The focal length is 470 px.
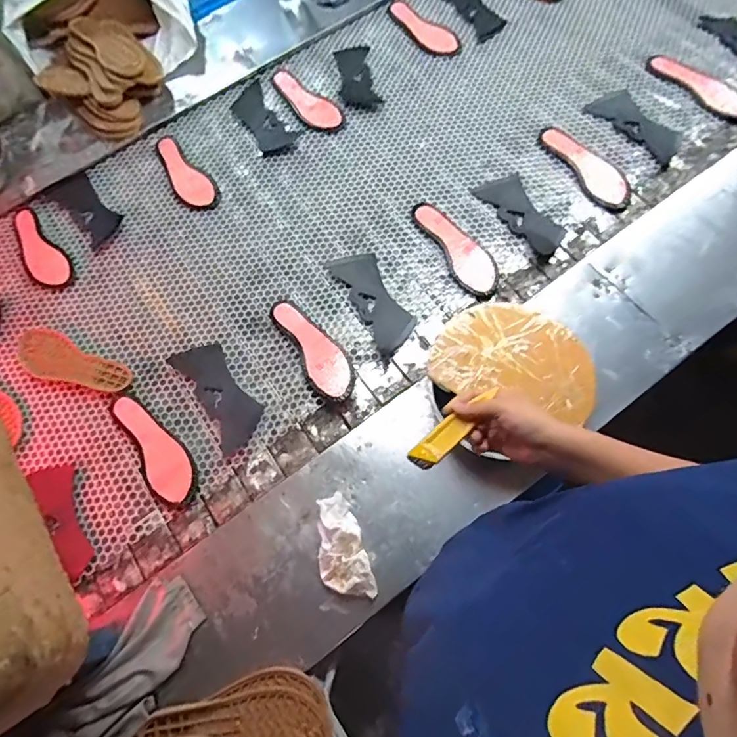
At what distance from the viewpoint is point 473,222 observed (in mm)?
911

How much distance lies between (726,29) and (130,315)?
4.652 feet

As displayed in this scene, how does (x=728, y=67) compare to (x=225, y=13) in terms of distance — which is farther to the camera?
(x=225, y=13)

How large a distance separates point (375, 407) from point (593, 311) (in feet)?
1.334

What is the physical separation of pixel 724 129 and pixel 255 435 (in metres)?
1.087

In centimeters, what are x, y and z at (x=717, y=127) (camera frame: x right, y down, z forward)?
(70.1, -48.5, 93.9)

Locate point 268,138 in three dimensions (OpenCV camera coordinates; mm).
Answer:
(-219, -506, 1030)

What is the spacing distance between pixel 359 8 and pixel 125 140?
65.1cm

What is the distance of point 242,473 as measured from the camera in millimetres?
776

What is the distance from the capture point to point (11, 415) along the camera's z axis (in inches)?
32.66

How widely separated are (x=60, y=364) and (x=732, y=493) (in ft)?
3.187

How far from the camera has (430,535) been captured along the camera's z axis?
0.690 meters

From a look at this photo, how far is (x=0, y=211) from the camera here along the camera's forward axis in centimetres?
99.0

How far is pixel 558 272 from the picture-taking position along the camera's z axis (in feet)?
2.831

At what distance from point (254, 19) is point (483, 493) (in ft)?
3.986

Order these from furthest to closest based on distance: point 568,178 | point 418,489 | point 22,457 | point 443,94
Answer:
point 443,94
point 568,178
point 22,457
point 418,489

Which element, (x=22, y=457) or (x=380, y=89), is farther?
(x=380, y=89)

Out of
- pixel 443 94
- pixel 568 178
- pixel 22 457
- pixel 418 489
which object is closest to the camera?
pixel 418 489

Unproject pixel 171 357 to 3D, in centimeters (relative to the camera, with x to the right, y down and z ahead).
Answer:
(-36.1, -2.1, 85.8)

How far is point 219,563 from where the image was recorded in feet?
2.304

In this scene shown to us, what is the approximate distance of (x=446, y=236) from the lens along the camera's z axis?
0.895 m

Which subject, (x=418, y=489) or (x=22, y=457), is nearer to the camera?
(x=418, y=489)

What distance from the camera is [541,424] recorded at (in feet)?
1.583
